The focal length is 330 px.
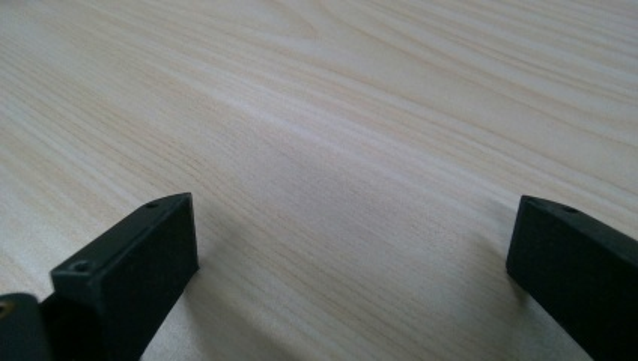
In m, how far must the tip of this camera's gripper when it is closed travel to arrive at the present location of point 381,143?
0.025

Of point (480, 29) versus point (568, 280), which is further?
point (480, 29)

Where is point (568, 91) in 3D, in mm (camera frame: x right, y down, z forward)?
(100, -36, 130)

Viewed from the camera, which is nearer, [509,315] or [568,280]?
[568,280]

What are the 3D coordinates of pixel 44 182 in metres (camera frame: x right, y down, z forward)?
(-0.095, 0.001, 0.112)

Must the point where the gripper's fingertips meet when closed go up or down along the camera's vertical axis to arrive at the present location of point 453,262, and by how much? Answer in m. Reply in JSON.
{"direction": "down", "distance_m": 0.019}

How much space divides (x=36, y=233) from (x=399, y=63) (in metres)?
0.145

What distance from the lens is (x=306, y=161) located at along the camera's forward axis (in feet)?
0.380

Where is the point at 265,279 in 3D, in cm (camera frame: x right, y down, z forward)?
(-1.6, 2.9, 9.7)

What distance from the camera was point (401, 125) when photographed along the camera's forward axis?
4.84 inches

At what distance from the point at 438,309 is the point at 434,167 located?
1.85 inches

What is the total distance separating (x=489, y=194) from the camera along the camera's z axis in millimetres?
110

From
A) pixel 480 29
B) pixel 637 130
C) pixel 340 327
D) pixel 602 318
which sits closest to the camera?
pixel 602 318

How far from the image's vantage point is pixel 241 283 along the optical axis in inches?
3.81

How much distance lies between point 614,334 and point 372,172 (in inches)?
2.83

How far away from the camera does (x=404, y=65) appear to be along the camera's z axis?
13.7 centimetres

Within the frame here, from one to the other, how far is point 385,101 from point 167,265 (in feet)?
0.315

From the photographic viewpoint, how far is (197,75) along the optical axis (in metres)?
0.134

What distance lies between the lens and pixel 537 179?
11.2 centimetres

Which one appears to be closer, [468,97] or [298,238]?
[298,238]

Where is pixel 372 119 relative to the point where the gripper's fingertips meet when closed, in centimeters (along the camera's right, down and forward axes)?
(1.2, -3.0, 1.2)

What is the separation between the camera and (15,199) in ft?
0.359

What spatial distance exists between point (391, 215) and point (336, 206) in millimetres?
18

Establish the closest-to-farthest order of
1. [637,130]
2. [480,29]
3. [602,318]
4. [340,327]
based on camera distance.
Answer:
1. [602,318]
2. [340,327]
3. [637,130]
4. [480,29]

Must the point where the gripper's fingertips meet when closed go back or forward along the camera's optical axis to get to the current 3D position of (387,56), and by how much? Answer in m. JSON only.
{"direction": "forward", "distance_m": 0.027}

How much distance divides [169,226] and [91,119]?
3.28 inches

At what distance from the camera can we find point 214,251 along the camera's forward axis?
101mm
